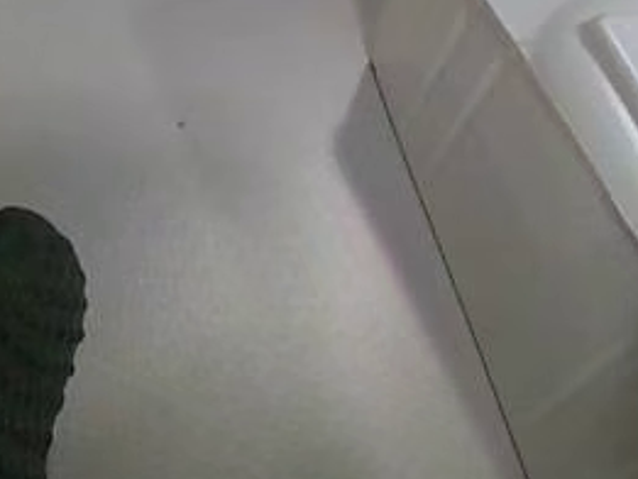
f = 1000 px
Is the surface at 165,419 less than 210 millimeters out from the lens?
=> yep
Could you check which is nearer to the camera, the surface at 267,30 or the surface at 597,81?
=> Of the surface at 267,30 and the surface at 597,81, the shallower in depth is the surface at 597,81.
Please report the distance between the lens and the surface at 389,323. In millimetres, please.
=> The camera sees the surface at 389,323 at a depth of 123 millimeters.
